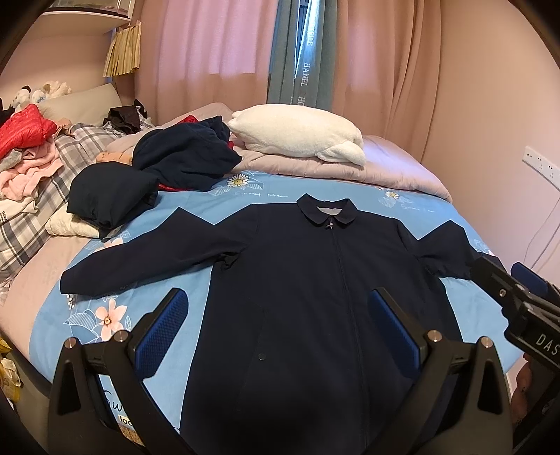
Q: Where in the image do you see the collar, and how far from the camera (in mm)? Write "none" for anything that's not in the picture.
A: (327, 210), 604 mm
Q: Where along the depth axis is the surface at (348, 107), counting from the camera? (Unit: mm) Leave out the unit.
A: 1282
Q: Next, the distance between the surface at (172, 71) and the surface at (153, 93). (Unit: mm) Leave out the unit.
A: 218
